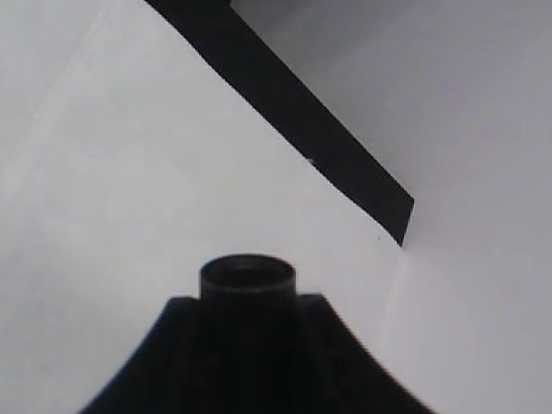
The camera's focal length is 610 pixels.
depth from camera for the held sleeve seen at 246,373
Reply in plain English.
The range from the camera to the held sleeve seen at 246,373 is 111 millimetres.
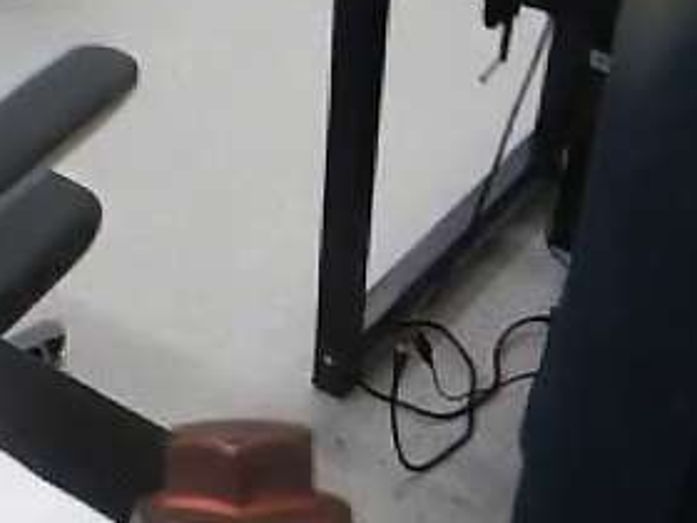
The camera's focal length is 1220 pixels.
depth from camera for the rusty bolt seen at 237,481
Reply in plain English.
The range from the camera to the rusty bolt seen at 237,481 is 109 millimetres.
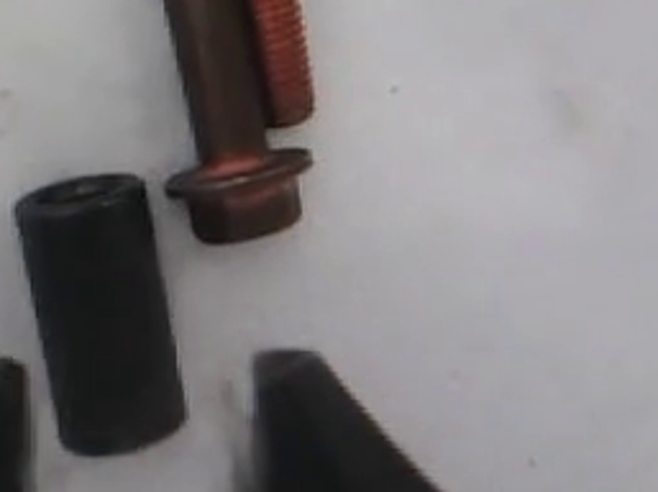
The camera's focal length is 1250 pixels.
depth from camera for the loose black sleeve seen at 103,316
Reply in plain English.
The range from the camera to the loose black sleeve seen at 103,316 is 162 millimetres.
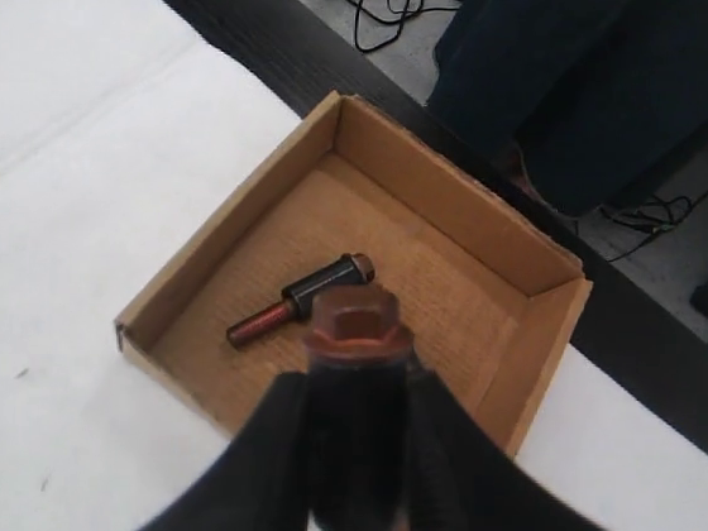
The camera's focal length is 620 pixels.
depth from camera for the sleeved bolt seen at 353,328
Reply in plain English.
The range from the camera to the sleeved bolt seen at 353,328 is 107 millimetres.
